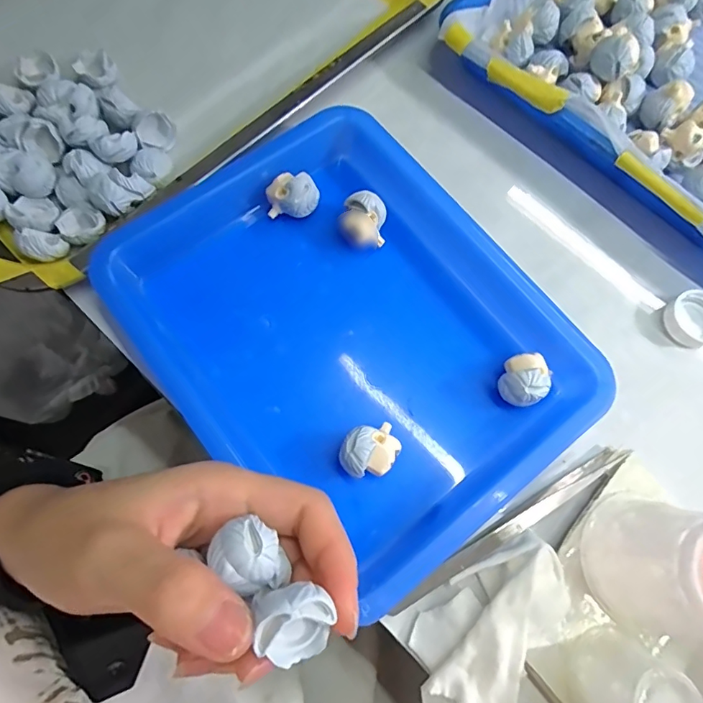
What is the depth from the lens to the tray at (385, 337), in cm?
24.7
